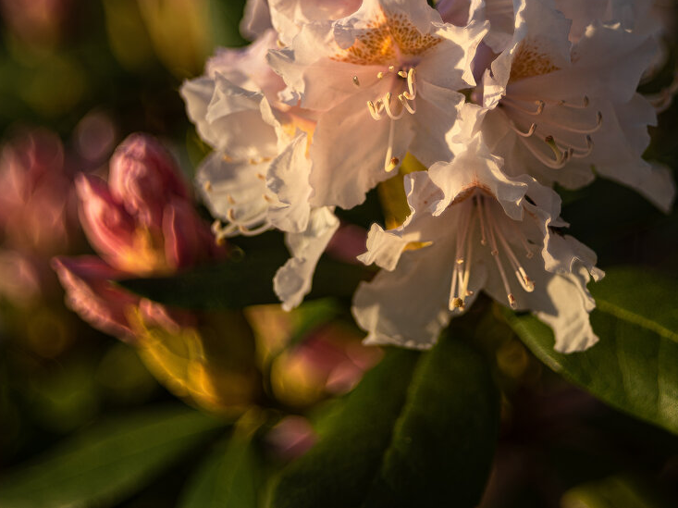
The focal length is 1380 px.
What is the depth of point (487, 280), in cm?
34.2
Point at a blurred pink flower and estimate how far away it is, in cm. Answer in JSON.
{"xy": [133, 235], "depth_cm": 36.6}
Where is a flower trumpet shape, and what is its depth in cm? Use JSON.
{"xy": [474, 256], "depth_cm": 33.9}
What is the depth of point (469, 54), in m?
0.305
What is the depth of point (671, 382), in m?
0.322
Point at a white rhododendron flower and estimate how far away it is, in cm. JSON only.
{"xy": [436, 108], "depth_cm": 31.4}
